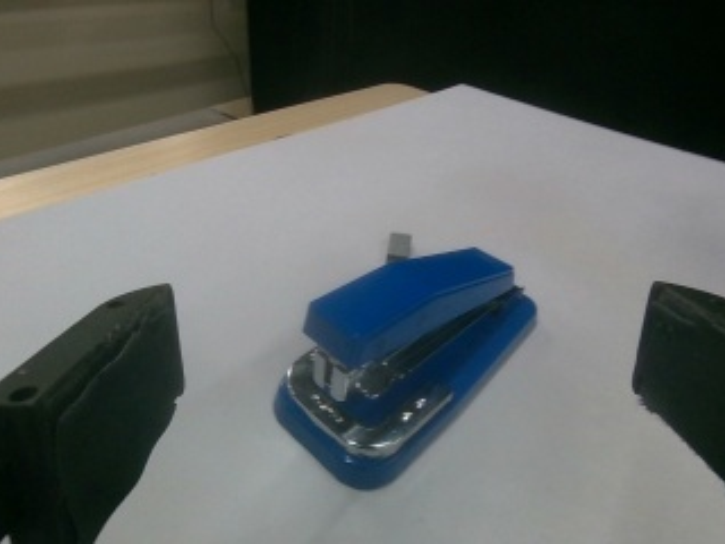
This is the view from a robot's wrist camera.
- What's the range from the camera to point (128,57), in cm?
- 138.4 cm
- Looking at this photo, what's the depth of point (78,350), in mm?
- 62 mm
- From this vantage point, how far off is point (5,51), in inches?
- 45.3 in
